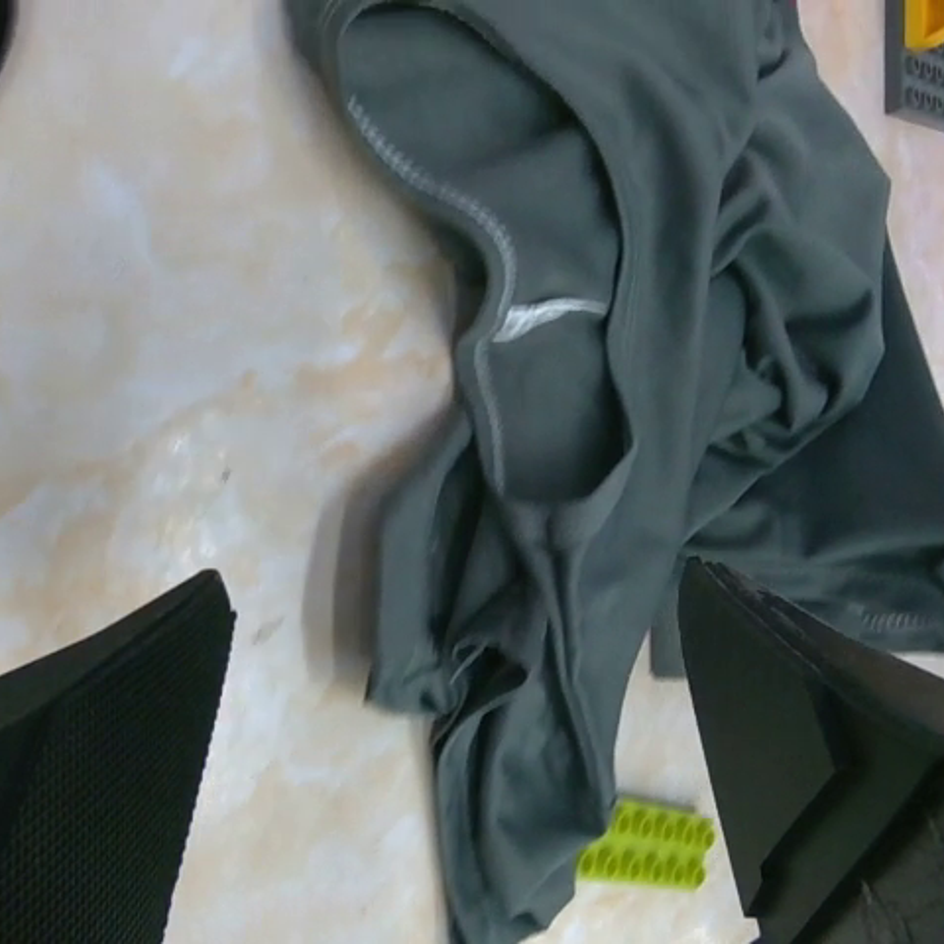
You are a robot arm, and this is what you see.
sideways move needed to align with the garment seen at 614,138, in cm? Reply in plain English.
Taken left-right from the claw, the garment seen at 614,138 is located 4.7 centimeters to the right.

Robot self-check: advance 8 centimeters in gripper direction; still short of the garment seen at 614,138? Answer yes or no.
yes

